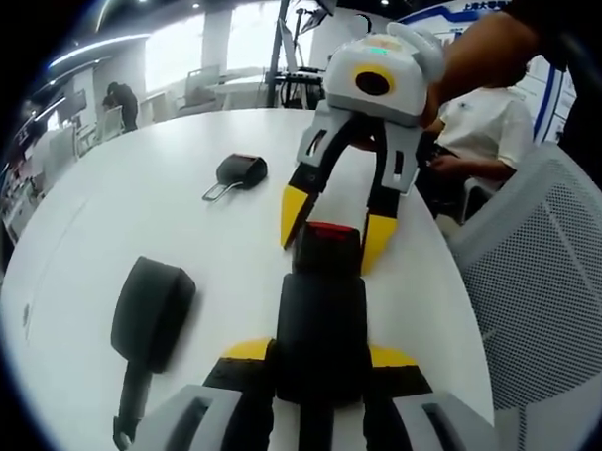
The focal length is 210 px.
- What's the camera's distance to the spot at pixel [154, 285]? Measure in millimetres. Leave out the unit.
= 114
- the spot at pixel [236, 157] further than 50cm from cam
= No.
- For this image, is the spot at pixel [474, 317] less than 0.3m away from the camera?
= Yes.
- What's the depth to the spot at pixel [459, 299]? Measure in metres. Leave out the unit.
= 0.143
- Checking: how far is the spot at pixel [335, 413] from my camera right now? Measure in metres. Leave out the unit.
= 0.086
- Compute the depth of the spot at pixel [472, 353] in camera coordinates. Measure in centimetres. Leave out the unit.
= 10.4
